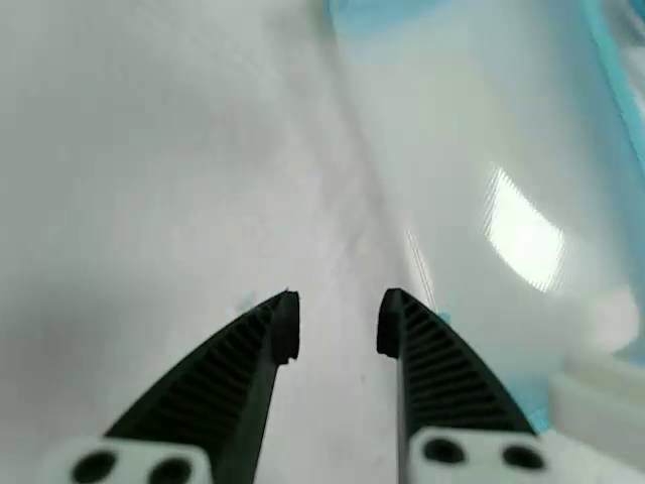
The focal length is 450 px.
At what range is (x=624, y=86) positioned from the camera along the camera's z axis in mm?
231

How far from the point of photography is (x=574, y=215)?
0.226m

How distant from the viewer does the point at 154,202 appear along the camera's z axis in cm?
22.4

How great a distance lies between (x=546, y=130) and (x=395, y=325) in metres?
0.165

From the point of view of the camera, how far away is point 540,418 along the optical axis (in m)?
0.220

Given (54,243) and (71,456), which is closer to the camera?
(71,456)

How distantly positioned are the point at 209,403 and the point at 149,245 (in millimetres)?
149

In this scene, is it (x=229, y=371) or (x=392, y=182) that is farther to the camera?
(x=392, y=182)

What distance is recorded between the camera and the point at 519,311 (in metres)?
0.222

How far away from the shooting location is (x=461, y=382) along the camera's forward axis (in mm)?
93

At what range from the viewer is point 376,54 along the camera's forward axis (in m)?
0.233

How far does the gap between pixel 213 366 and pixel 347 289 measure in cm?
12.7

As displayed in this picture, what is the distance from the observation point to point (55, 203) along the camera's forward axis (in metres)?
0.223

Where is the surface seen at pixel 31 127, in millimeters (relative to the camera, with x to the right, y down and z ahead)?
(-144, -56, 227)

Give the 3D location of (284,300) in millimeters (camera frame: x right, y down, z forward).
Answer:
(-11, 17, 130)

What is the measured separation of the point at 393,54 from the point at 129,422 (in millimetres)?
210

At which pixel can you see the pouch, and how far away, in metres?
(485, 151), 0.228 metres
